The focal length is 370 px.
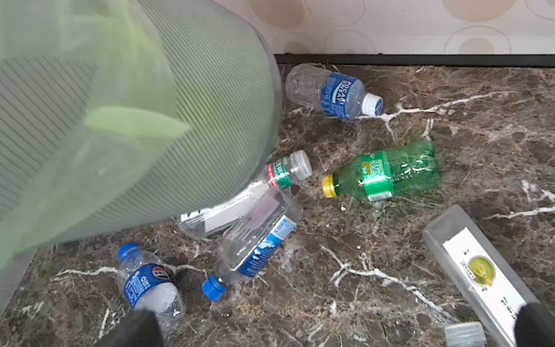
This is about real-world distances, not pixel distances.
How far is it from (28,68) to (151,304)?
43.7cm

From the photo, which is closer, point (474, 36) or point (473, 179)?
point (473, 179)

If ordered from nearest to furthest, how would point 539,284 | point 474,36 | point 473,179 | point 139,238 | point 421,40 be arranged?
point 539,284, point 473,179, point 474,36, point 421,40, point 139,238

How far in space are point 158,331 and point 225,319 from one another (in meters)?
0.479

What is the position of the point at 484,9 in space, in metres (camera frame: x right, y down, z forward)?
(0.302, -0.222, 0.474)

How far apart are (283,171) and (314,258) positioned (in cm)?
12.2

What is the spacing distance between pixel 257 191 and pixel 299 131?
0.423 feet

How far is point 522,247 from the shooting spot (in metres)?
0.419

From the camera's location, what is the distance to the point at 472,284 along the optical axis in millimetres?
384

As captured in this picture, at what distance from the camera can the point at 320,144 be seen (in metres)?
0.594

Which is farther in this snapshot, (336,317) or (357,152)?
(357,152)

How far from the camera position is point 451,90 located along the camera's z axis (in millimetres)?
524

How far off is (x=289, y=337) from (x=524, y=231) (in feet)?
1.049

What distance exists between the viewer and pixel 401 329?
1.494 ft

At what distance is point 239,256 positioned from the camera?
528 millimetres

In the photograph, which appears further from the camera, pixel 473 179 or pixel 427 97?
pixel 427 97

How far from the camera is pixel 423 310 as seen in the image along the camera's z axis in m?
0.450

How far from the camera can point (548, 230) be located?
16.21 inches

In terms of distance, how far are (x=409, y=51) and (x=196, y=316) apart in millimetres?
511

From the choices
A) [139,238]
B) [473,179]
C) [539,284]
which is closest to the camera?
[539,284]

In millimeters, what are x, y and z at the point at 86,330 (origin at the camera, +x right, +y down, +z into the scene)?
(-281, 216, 664)

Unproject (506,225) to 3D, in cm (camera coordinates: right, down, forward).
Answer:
(28.5, 6.1, 43.4)

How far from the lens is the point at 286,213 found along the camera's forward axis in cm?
52.3
